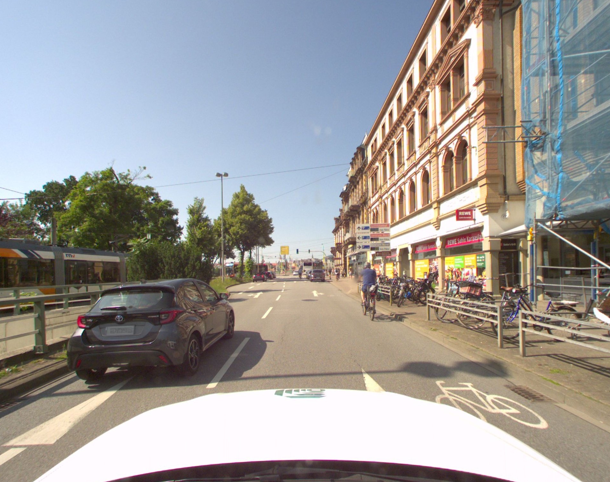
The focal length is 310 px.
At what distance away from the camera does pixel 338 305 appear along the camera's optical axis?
12.9m

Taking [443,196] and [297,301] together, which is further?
[443,196]

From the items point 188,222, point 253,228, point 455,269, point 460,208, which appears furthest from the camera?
point 253,228

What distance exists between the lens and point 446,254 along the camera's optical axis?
710 inches

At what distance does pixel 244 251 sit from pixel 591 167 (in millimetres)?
40919

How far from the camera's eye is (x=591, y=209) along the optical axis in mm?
6891

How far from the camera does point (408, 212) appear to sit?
23487mm

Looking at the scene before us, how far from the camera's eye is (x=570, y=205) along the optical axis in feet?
24.4

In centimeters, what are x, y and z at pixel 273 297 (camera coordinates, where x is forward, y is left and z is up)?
(1715, 180, -313)

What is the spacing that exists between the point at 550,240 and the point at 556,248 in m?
0.42

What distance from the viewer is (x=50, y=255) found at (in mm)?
16064

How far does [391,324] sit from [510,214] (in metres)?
8.51

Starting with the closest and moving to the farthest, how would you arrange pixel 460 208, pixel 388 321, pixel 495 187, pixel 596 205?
pixel 596 205 → pixel 388 321 → pixel 495 187 → pixel 460 208

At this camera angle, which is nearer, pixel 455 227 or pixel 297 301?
pixel 297 301

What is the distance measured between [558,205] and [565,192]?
12.3 inches

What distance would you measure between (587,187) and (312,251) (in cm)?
6653

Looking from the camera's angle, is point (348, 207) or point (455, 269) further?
point (348, 207)

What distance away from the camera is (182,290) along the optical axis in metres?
5.03

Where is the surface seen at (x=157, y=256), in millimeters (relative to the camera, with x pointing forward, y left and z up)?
(15959, 7716, -836)

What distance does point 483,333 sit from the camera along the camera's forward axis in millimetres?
6529

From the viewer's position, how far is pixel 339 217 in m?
64.7

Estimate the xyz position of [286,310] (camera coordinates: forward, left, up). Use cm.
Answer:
(1127, 70, -254)

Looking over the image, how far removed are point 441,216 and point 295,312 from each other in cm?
1116
